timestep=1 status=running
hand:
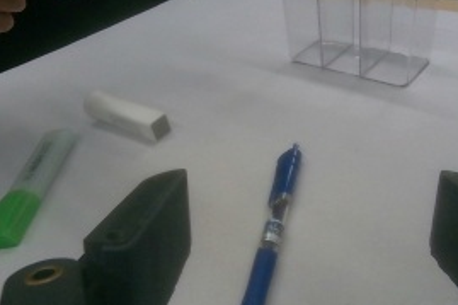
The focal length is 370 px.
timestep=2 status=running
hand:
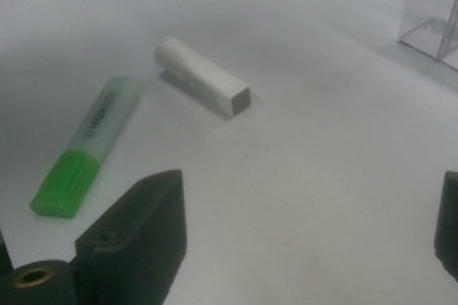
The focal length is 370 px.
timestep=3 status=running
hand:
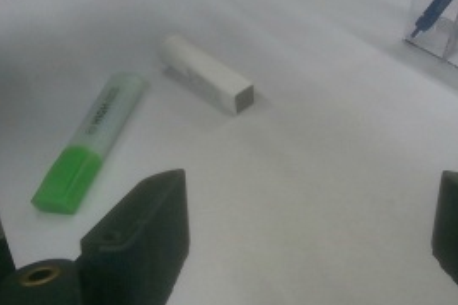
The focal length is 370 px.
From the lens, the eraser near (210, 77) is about 26.1 cm away.
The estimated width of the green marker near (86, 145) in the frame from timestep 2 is 2.4 cm.
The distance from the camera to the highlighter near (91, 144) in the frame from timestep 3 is 23.6 cm.
